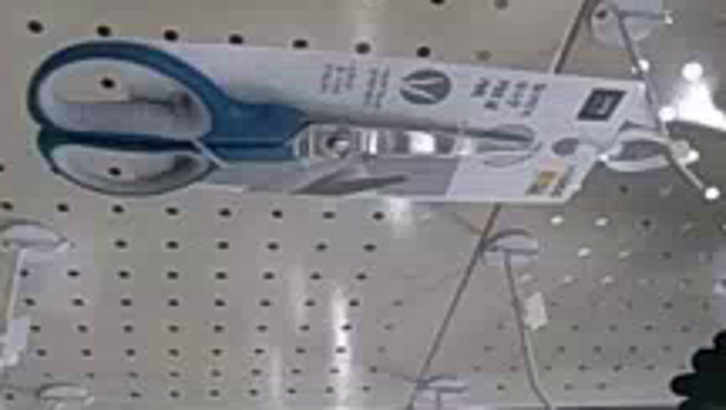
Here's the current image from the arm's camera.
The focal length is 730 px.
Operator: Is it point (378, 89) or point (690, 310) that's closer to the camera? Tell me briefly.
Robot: Point (378, 89) is closer.
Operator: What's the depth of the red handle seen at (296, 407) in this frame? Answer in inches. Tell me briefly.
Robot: This photo doesn't show any red handle.
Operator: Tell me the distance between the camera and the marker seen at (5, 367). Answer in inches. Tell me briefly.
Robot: I can't spot any marker.
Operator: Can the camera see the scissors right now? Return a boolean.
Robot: True
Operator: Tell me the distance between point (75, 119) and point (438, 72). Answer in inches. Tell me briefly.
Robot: I'd say 4.7 inches.
